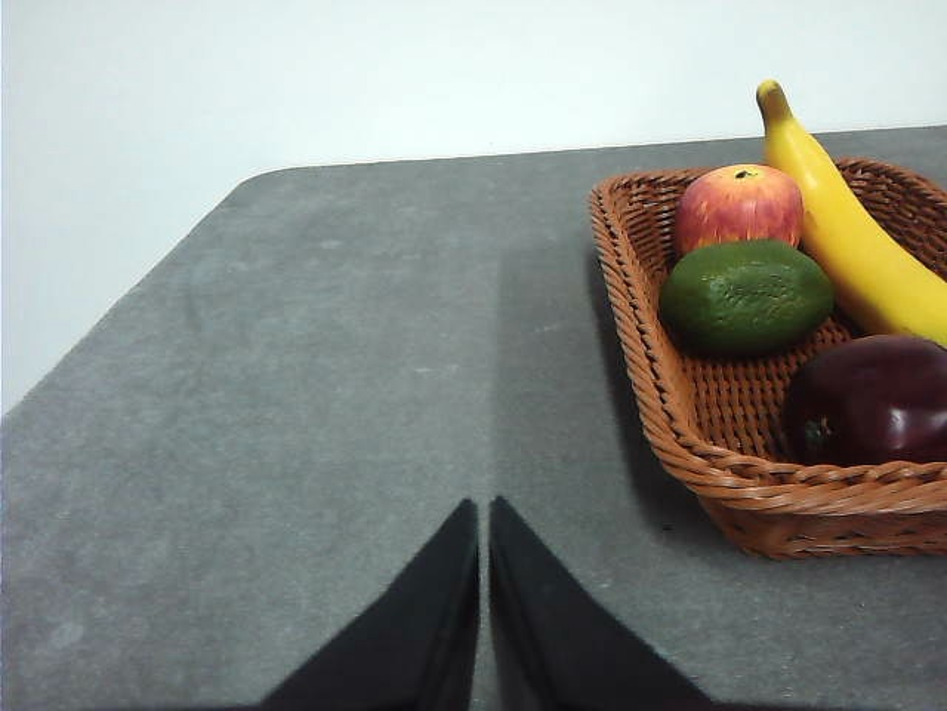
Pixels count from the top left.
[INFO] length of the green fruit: 0.081 metres
